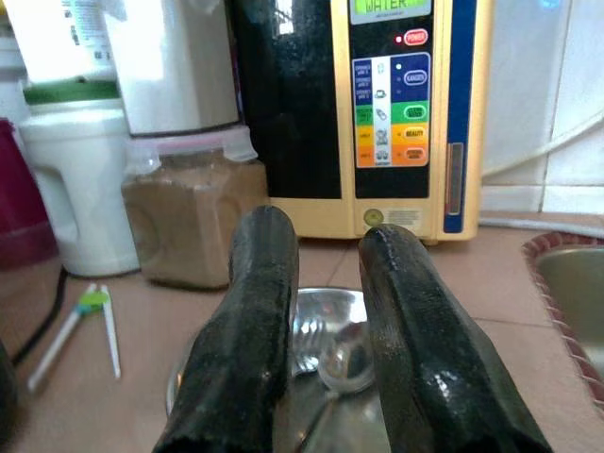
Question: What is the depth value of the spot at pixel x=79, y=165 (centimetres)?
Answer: 36.5

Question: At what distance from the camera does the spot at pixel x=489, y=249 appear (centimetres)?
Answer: 40.2

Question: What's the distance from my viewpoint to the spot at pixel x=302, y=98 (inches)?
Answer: 14.7

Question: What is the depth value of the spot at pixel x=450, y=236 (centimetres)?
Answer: 37.8

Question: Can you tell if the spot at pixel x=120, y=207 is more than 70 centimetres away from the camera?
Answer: no

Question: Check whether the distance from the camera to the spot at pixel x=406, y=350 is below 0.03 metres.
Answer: no

